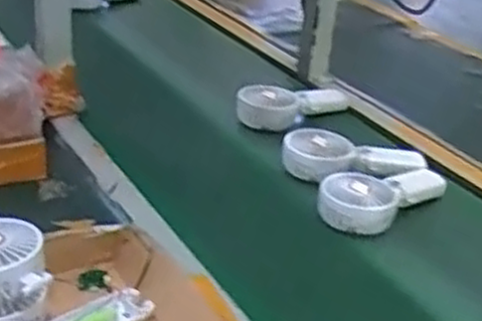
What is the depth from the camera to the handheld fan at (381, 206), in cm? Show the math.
Edge pixels: (317, 195), (445, 191)
Actual size parallel to the image plane ≈ 15.6 cm
Apparent size = sqrt((445 - 317)^2 + (195 - 191)^2) = 128 px
Focal length ≈ 780 px
Depth = focal length * actual size / apparent size = 780 * 15.6 / 128 = 95.1 cm
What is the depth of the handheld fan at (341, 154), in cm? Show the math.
Edge pixels: (281, 158), (425, 159)
Actual size parallel to the image plane ≈ 18.7 cm
Apparent size = sqrt((425 - 281)^2 + (159 - 158)^2) = 144 px
Depth = focal length * actual size / apparent size = 780 * 18.7 / 144 = 101.3 cm
